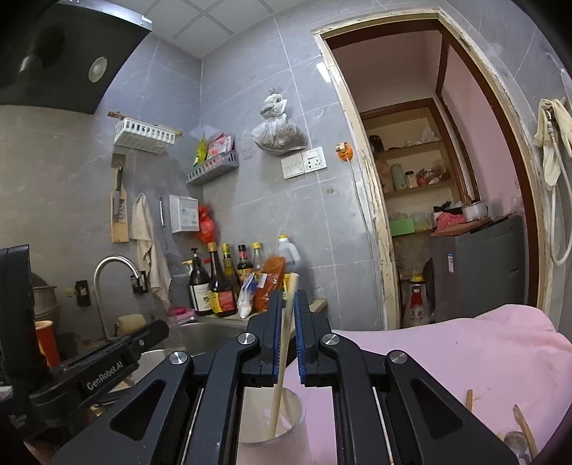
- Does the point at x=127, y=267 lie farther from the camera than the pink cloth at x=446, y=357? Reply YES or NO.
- YES
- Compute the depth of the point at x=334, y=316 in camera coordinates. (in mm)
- 748mm
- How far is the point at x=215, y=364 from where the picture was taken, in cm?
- 6.4cm
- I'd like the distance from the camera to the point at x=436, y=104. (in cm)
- 140.0cm
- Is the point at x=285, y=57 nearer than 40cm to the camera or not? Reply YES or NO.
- NO
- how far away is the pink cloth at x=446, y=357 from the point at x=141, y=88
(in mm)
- 1379mm
